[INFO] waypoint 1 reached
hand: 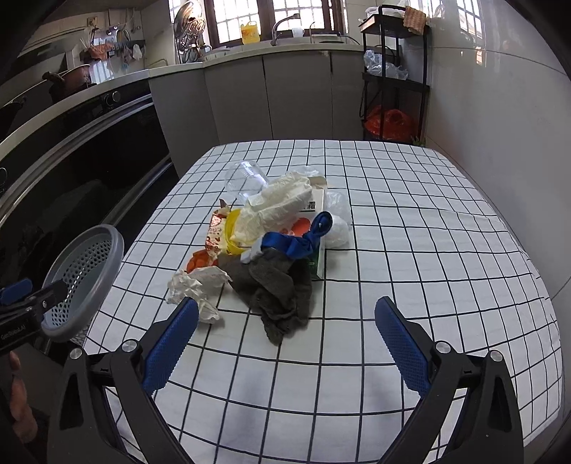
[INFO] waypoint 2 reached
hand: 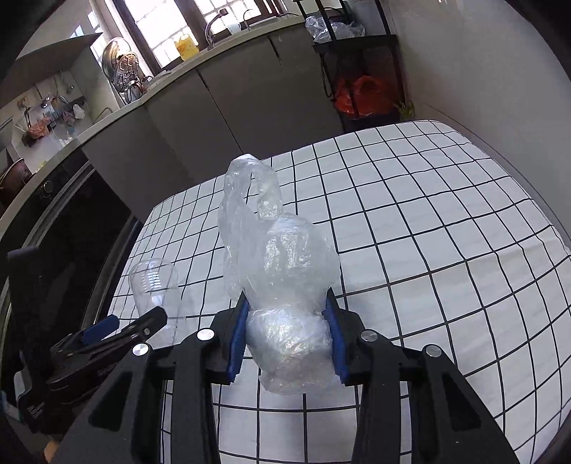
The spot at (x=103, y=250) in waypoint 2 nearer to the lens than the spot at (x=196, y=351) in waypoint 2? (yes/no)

No

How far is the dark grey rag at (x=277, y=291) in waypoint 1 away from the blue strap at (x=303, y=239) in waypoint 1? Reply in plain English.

I get 53 millimetres.

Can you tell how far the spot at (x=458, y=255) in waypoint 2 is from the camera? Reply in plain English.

Depth: 157 millimetres.

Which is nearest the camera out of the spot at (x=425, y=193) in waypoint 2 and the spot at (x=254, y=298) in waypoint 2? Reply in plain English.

The spot at (x=254, y=298) in waypoint 2 is the nearer one.

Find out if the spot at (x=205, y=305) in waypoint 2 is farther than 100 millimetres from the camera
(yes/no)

Yes

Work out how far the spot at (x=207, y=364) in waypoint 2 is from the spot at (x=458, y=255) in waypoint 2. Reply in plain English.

Approximately 210 millimetres.

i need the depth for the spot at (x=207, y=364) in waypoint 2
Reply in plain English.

67 millimetres from the camera.

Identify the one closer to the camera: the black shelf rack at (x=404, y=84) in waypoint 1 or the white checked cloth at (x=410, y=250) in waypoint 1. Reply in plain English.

The closer one is the white checked cloth.

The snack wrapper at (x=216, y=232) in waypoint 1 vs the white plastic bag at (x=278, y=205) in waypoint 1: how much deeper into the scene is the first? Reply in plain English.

46 millimetres more distance.

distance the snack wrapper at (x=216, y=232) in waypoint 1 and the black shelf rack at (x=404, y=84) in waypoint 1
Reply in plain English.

Roughly 865 millimetres.

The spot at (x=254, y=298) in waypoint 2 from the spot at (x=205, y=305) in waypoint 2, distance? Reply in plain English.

About 154 millimetres, straight-line.

